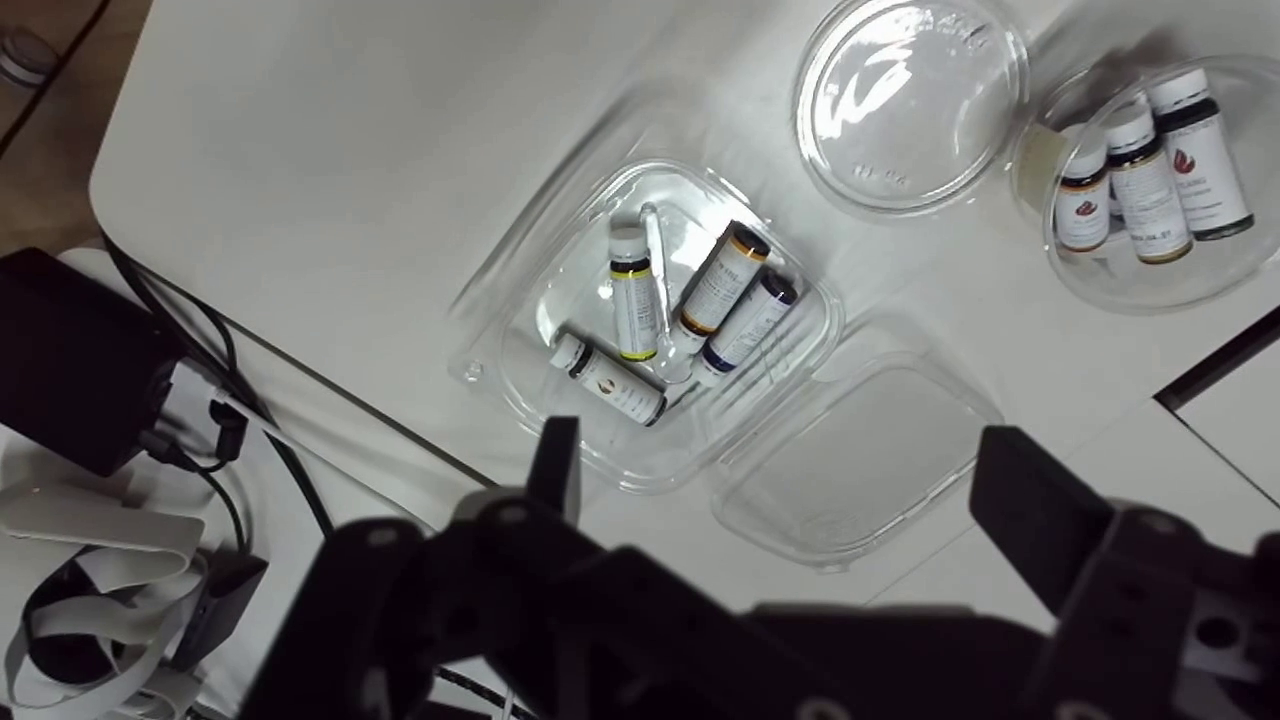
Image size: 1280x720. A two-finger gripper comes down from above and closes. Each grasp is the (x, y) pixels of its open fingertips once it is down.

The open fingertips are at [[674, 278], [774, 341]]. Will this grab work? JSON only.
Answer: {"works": true}

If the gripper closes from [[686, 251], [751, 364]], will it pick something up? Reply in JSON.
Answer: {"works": true}

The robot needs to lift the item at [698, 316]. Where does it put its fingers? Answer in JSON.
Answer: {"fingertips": [[675, 276], [775, 338]]}

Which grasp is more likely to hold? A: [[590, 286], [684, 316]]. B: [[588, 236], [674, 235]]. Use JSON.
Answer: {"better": "B", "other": "blocked"}

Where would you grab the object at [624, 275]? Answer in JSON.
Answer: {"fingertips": [[597, 293], [675, 290]]}

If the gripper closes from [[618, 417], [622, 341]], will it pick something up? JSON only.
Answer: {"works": false, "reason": "blocked"}

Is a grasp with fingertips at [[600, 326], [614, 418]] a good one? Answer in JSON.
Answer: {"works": true}

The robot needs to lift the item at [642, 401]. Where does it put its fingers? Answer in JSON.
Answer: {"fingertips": [[550, 341], [670, 407]]}

